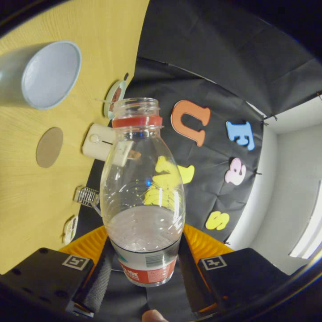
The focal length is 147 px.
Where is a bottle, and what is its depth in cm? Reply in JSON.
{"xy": [141, 192], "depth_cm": 8.6}
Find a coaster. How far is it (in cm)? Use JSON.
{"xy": [50, 147], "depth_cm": 27.4}
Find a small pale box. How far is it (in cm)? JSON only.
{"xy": [97, 141], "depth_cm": 46.0}
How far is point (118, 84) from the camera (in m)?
0.48
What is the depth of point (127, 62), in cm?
49.5
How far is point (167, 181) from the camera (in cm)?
8.9
